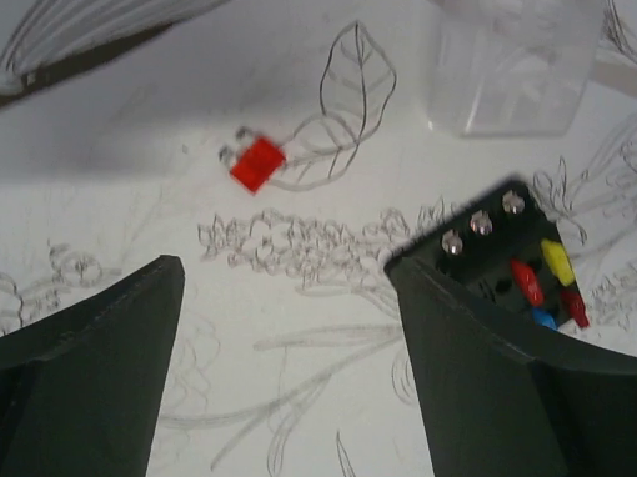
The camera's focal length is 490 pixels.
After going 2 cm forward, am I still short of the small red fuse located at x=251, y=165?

Yes

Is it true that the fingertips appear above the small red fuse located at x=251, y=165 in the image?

No

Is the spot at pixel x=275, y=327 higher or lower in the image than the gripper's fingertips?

Lower

